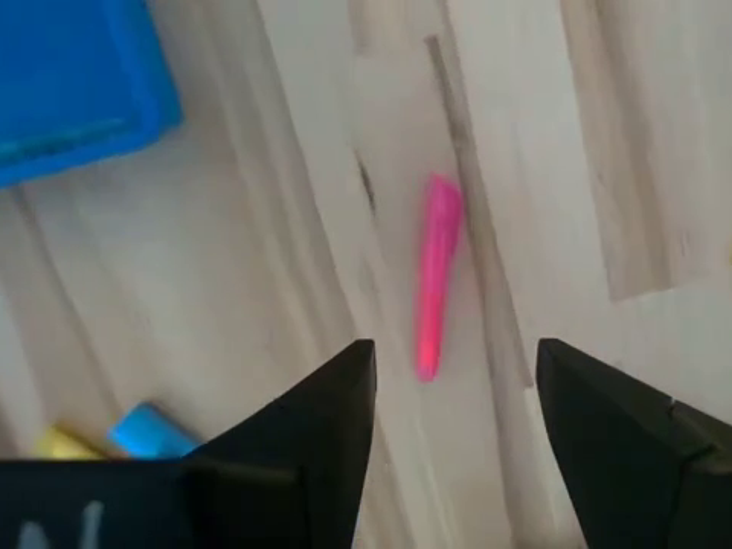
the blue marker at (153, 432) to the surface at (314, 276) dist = 4 inches
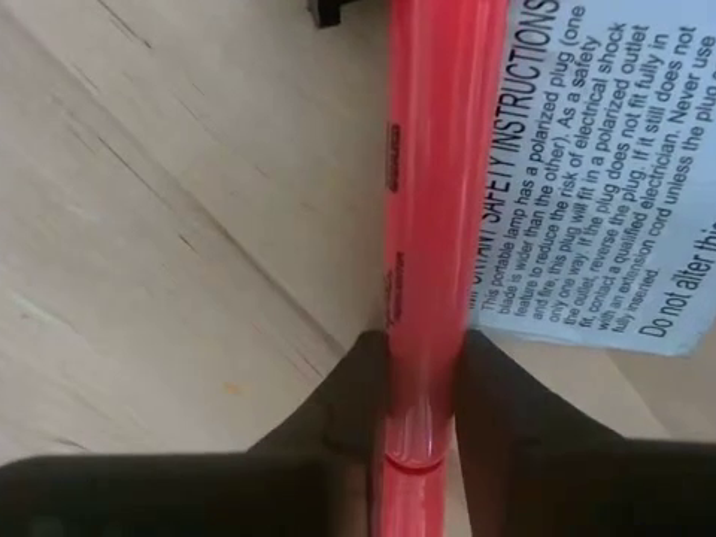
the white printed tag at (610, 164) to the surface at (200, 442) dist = 5 inches
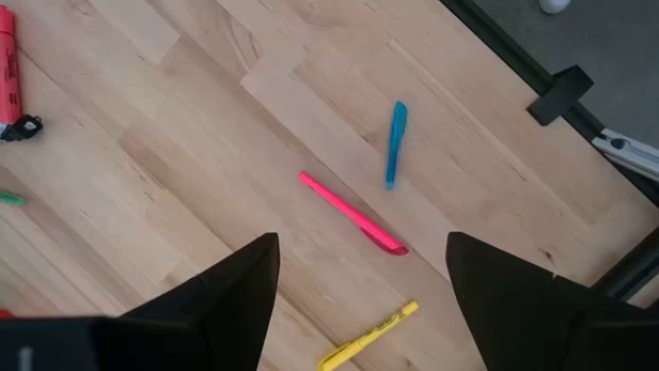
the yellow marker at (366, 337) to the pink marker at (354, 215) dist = 5 inches
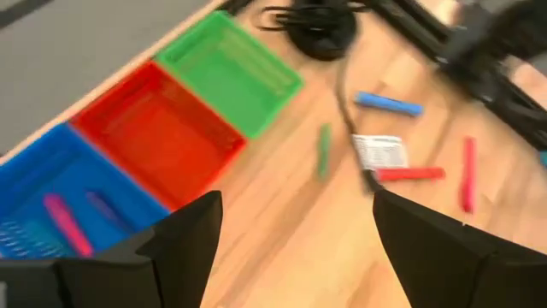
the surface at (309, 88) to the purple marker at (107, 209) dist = 12 inches
